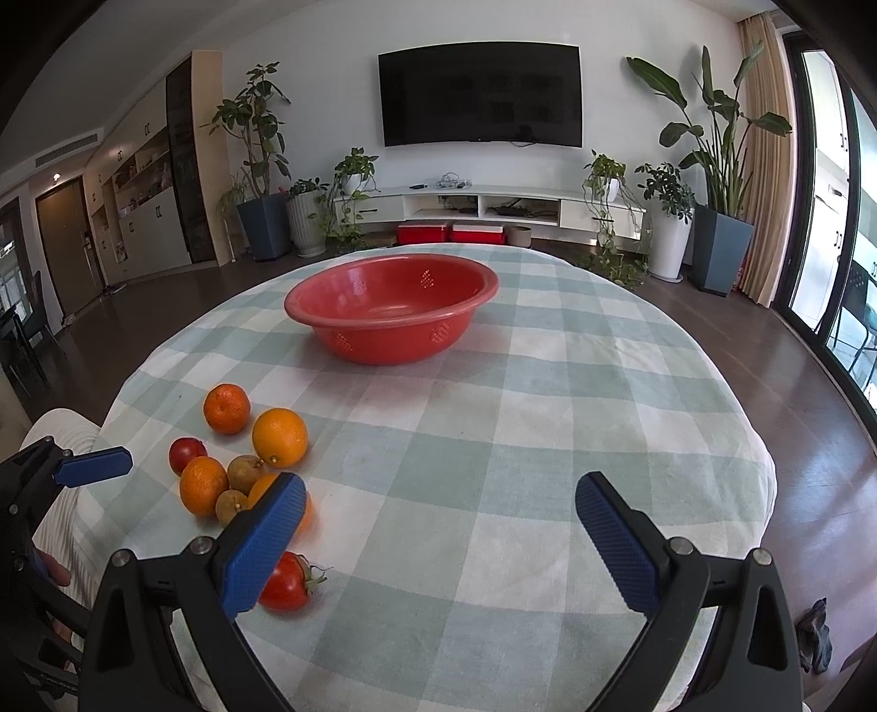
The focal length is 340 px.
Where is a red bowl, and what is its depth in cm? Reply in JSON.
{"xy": [382, 327], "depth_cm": 22.3}
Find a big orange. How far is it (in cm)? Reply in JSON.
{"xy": [202, 480], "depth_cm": 15.7}
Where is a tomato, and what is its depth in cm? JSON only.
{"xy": [290, 584], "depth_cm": 12.0}
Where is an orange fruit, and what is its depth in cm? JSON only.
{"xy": [226, 404], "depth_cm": 21.6}
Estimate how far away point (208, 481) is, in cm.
15.9
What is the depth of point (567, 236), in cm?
210.6
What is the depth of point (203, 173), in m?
1.969
